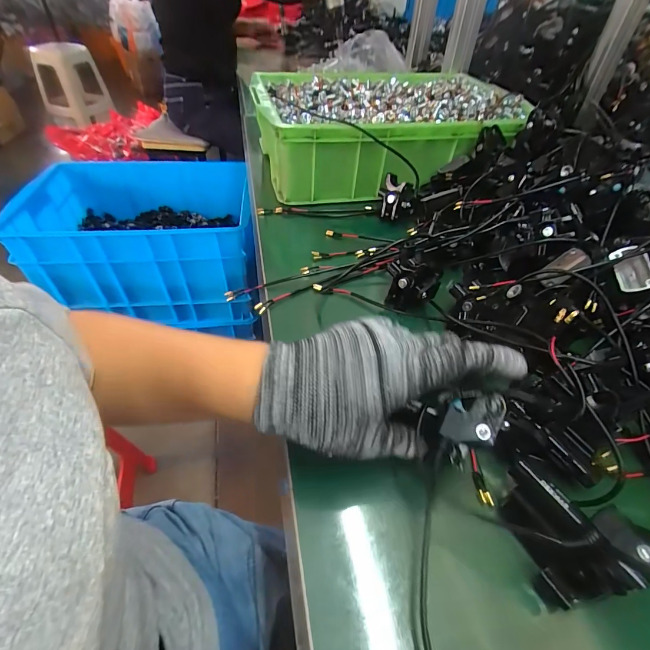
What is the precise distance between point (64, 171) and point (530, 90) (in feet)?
3.816

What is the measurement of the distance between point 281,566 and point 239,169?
0.948m

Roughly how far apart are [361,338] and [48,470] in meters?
0.173

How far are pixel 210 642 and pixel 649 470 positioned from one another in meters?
0.343

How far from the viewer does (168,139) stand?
1321 millimetres

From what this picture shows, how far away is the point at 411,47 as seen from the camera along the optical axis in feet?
2.509

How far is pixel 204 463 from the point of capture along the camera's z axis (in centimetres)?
99.4

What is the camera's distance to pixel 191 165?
41.35 inches

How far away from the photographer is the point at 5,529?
0.435 ft

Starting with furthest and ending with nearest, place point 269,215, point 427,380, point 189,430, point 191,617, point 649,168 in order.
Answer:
point 189,430
point 269,215
point 649,168
point 191,617
point 427,380

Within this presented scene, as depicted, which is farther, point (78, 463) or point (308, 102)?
point (308, 102)

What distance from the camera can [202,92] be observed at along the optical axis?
3.820 ft

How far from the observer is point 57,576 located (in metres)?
0.132

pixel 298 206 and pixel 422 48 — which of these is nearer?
pixel 298 206

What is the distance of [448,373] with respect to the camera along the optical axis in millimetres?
210

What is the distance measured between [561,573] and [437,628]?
119mm

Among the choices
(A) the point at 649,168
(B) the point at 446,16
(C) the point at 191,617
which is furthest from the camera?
(B) the point at 446,16

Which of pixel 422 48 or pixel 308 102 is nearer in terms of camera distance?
pixel 308 102

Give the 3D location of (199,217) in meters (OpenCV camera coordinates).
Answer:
(-0.379, -0.326, 1.116)

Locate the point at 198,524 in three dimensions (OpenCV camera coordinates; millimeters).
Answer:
(-126, 198, 364)

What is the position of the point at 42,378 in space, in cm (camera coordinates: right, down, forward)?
(-12.5, 2.4, 16.3)

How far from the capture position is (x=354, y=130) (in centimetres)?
47.2

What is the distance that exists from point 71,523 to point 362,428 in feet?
0.482
